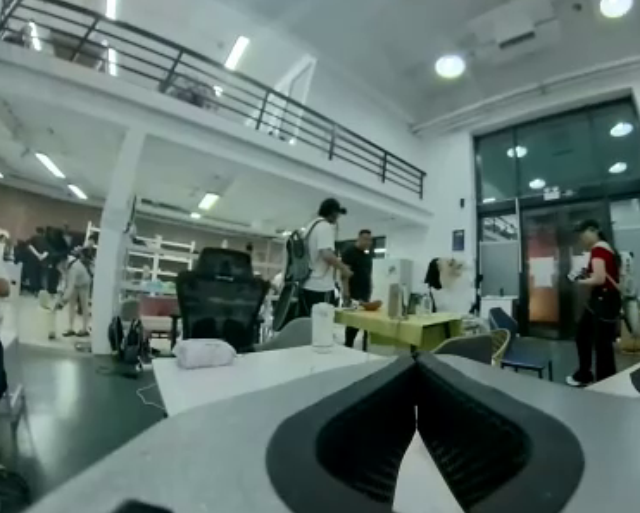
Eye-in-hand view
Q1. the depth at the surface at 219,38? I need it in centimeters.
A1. Around 472.3 cm.

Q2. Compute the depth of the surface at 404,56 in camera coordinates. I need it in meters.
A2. About 4.247 m.

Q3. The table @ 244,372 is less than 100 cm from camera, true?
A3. Yes.

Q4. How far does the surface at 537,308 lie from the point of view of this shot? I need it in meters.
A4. 3.712 m, roughly.

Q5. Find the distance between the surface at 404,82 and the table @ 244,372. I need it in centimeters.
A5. roughly 632.1 cm

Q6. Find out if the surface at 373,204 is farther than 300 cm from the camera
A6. Yes.

